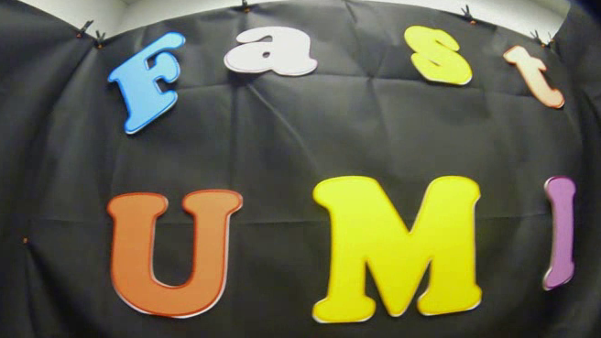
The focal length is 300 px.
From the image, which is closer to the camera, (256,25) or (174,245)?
(174,245)

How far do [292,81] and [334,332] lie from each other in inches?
25.09

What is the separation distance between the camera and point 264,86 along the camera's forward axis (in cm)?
70.0

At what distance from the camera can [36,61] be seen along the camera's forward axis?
0.59 metres

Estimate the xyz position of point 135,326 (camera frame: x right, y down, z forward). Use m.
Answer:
(-0.353, 0.380, 0.472)

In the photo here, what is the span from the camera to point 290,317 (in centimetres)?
47.6

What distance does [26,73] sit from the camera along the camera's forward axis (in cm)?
55.2

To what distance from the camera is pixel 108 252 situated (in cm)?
54.6

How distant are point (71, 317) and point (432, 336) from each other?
0.82 metres

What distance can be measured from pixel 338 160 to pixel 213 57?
0.49 meters

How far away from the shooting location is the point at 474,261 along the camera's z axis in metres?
0.49

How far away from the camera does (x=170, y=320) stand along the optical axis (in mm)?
481

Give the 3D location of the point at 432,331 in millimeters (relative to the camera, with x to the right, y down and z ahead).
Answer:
(275, 325, 442)

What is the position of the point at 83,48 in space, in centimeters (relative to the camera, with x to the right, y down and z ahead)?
(-72.9, -56.7, 77.7)

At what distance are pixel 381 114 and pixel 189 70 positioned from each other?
518 millimetres

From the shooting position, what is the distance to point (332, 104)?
2.176 feet

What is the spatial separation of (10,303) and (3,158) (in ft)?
1.45

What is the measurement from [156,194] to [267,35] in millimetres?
601

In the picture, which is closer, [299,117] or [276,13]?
[299,117]

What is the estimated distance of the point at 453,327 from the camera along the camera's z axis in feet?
1.44

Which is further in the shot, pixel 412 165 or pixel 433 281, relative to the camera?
pixel 412 165
